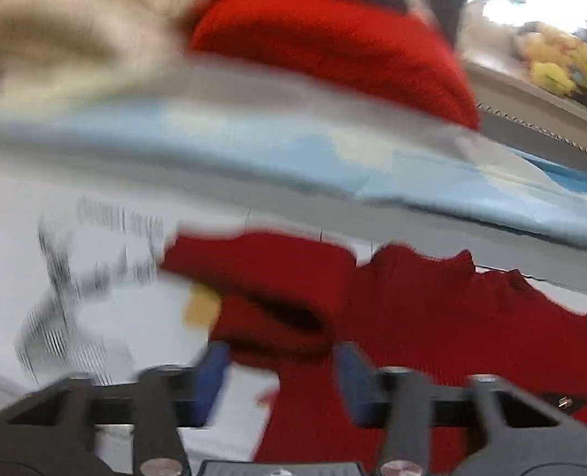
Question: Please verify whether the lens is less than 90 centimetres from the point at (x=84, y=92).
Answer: yes

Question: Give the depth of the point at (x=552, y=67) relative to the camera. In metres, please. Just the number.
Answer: 1.040

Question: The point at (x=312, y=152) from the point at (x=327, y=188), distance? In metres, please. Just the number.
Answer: 0.083

